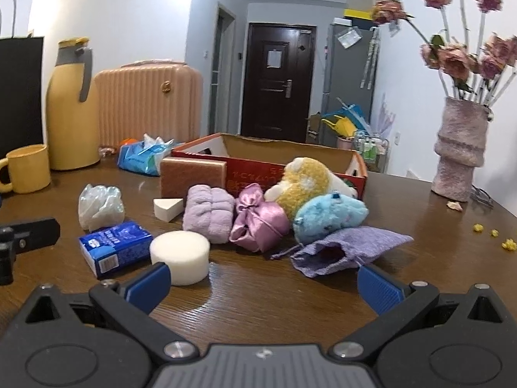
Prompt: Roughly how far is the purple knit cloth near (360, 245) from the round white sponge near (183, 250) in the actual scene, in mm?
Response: approx. 181 millimetres

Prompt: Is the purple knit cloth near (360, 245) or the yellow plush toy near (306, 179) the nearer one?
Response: the purple knit cloth

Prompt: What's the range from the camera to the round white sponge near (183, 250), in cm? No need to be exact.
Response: approx. 27 centimetres

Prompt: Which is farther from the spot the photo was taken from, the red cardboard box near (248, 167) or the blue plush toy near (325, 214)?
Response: the red cardboard box

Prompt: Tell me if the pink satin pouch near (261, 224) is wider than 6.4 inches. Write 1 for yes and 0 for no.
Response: 0

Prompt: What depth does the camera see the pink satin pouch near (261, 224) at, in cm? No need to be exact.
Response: approx. 32 centimetres

